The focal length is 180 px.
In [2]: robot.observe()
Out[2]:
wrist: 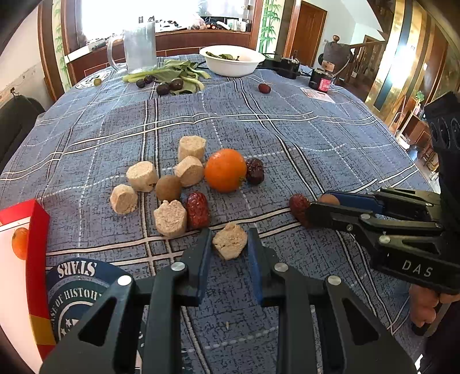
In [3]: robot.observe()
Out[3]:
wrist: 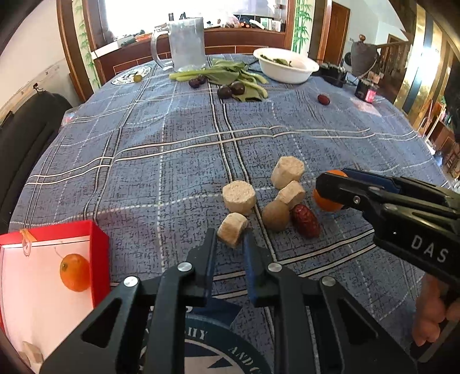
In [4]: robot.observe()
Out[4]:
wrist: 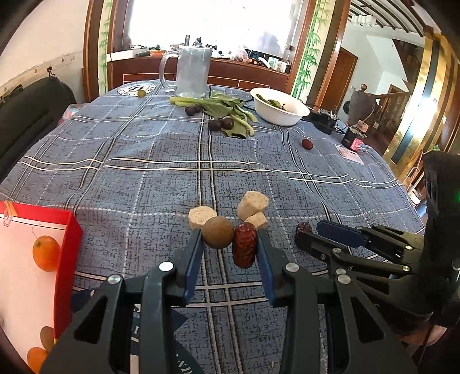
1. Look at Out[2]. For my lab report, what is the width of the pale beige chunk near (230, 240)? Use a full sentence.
The pale beige chunk near (230, 240) is approximately 2 cm in width.
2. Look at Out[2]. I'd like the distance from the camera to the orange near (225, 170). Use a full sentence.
The distance from the camera to the orange near (225, 170) comes out to 13 cm.
